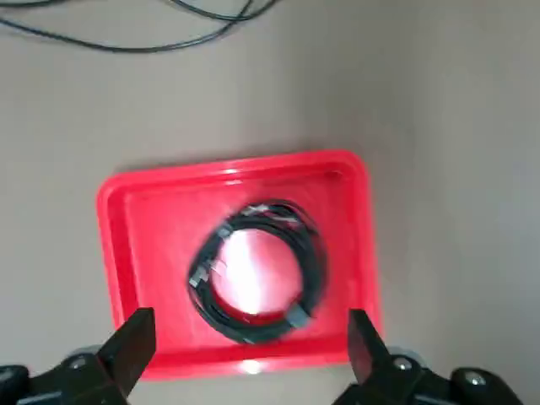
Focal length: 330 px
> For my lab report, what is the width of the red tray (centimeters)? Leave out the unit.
32.9
